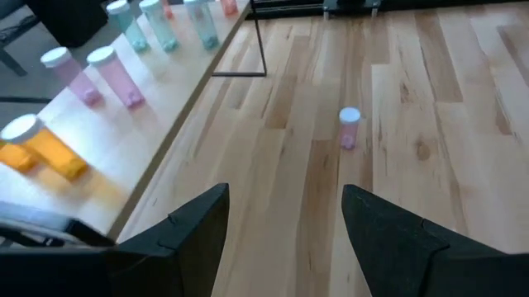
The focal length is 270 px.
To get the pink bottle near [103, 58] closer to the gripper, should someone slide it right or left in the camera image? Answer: right
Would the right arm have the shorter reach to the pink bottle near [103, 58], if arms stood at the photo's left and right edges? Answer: no
